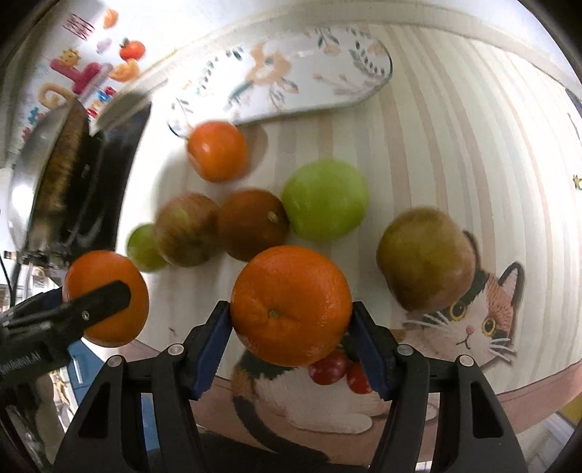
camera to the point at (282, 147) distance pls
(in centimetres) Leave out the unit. 18.6
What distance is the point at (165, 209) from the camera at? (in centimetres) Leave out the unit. 15.7
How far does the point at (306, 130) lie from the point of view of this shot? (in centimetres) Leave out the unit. 18.1
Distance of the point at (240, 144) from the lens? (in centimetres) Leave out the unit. 16.0
